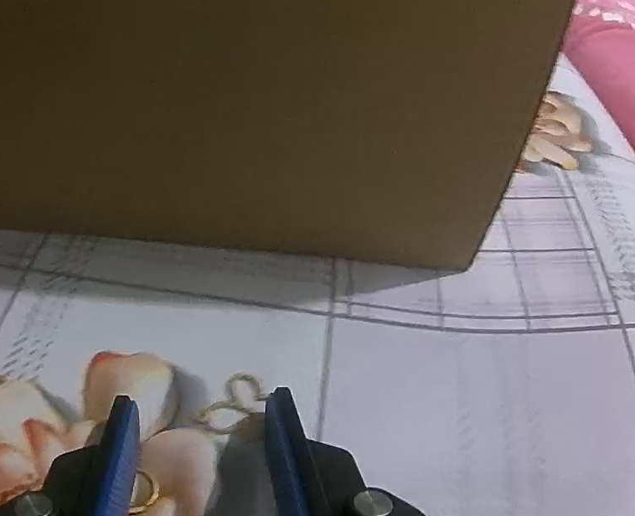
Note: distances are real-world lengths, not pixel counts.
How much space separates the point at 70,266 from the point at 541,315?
0.505 feet

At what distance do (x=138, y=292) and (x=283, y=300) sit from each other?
0.044 m

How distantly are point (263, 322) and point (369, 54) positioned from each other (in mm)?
80

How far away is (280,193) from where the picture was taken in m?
0.145

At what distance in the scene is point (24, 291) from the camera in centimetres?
14.3

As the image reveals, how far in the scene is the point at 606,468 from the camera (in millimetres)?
119

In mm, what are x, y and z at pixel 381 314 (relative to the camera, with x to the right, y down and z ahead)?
(20, 17, 155)

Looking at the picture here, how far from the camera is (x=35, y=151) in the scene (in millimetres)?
131

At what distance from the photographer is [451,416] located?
0.437 feet

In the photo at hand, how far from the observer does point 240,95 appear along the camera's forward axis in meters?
0.120

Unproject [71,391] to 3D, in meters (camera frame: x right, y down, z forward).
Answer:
(-0.065, 0.036, 0.124)

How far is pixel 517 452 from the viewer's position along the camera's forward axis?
0.411 feet

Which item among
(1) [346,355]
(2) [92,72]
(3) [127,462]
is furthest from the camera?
(1) [346,355]

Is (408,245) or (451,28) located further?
(408,245)

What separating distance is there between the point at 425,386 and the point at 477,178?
59 mm

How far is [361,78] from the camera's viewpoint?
11.7cm

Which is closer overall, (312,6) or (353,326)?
(312,6)

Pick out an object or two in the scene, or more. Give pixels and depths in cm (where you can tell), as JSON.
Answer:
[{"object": "gold butterfly outline pendant", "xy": [235, 402], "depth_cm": 13.0}, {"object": "small gold ring", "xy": [143, 492]}]
